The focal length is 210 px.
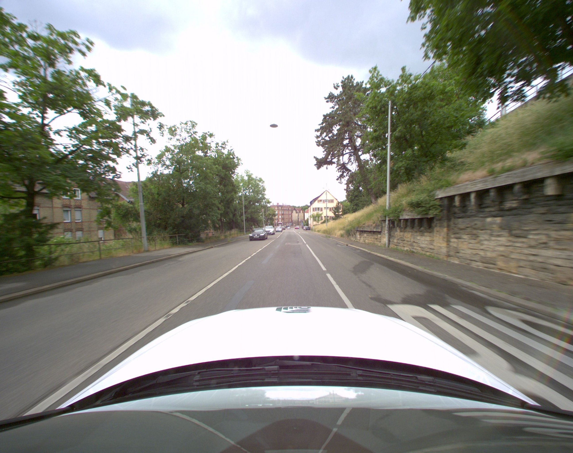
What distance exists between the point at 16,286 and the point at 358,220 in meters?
19.8

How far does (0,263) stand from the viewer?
275 inches

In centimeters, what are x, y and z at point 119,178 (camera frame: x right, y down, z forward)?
(-934, -252, 1173)

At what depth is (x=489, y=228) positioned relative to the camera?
651cm

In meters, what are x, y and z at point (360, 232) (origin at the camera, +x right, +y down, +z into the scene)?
(5.98, 0.62, 18.22)

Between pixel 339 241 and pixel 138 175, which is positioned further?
pixel 339 241

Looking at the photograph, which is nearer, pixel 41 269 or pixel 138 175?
pixel 41 269

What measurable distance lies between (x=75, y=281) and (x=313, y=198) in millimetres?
71189

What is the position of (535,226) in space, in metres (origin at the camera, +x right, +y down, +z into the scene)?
(6.06, 0.03, 5.31)

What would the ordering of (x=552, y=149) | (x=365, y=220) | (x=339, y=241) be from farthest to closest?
(x=339, y=241), (x=365, y=220), (x=552, y=149)

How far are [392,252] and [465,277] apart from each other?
5.35 m

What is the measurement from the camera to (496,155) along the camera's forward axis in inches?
331

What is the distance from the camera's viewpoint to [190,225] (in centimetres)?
1850

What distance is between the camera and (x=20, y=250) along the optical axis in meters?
7.31

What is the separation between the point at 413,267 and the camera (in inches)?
301

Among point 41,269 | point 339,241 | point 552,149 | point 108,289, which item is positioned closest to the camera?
point 552,149

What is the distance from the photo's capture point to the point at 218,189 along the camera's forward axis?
89.8 feet

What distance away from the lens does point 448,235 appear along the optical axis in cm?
808

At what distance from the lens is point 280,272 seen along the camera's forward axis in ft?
23.0

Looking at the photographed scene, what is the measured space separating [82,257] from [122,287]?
6.12 metres

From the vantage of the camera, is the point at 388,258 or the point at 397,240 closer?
the point at 388,258

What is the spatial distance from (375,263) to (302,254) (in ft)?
13.0

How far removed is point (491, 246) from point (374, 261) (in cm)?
384
